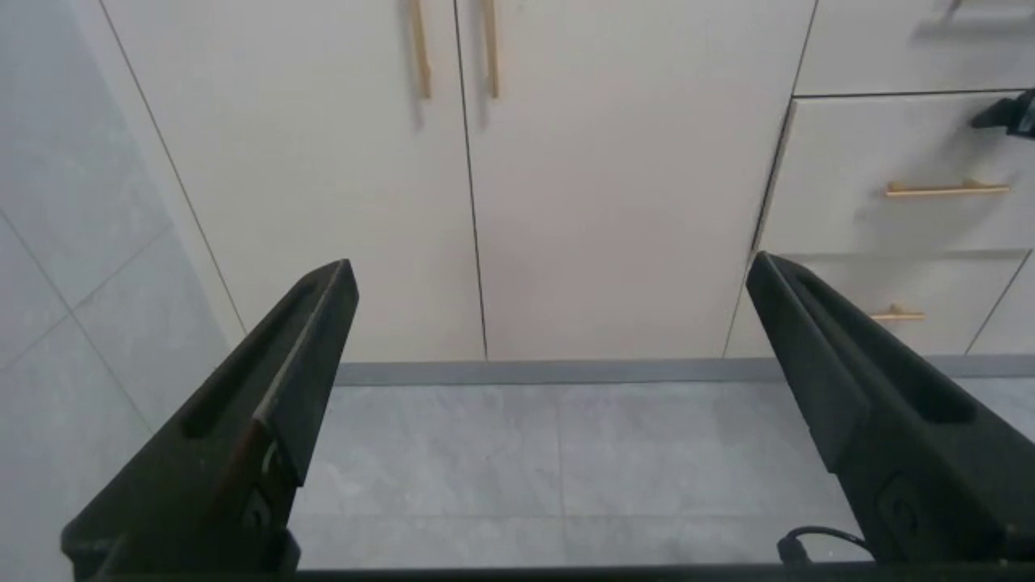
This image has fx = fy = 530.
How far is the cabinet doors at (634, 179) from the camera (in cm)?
75.7
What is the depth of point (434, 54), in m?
0.641
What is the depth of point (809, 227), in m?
0.796
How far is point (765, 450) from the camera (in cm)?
92.4
